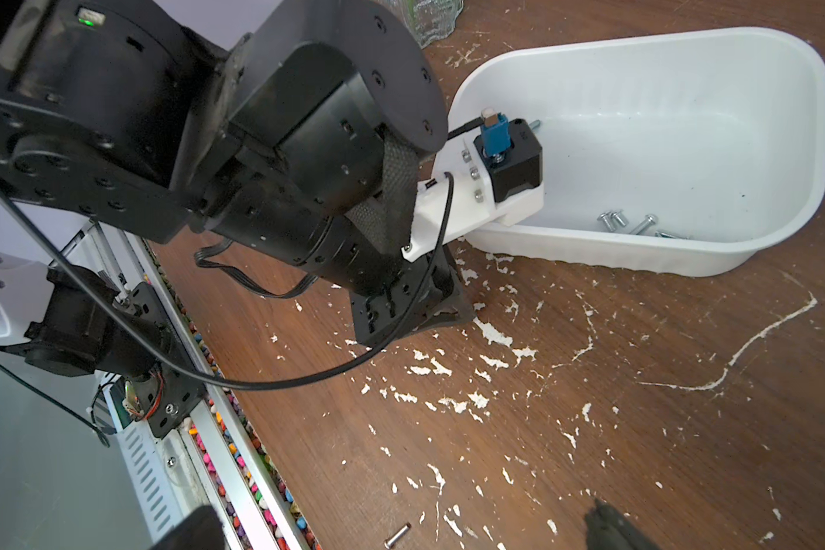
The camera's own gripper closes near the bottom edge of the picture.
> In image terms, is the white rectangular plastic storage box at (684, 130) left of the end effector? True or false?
false
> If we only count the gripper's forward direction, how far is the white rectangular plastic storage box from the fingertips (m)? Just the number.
0.291
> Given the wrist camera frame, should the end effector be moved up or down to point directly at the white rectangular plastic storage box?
up
